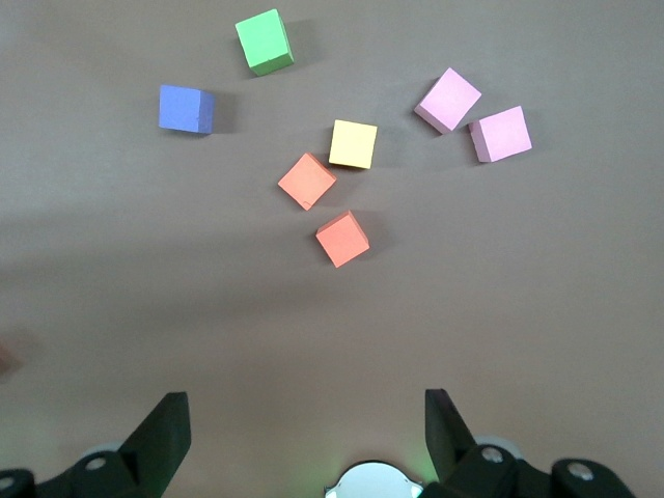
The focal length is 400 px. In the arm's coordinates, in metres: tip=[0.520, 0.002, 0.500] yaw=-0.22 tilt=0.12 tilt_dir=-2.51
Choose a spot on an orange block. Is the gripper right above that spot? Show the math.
Orange block: at (342, 238)
Where the gripper would land: (347, 229)
Offset right in the picture: about -0.007 m
Offset up in the picture: about -0.013 m
Picture right, in the arm's axes = (cos(yaw), sin(yaw)) = (cos(-0.22), sin(-0.22)) = (0.976, -0.218)
Picture up, in the arm's axes = (-sin(yaw), cos(yaw)) = (0.218, 0.976)
Move = offset right * picture right + offset up * picture up = -0.007 * (0.976, -0.218) + (-0.013) * (0.218, 0.976) = (-0.010, -0.011) m
New position = tip + move = (0.520, 0.002) + (-0.010, -0.011) = (0.510, -0.009) m
Distance to move = sqrt((-0.010)^2 + (-0.011)^2) = 0.015 m
Lined up (within 0.02 m)? 0.015 < 0.02, so yes
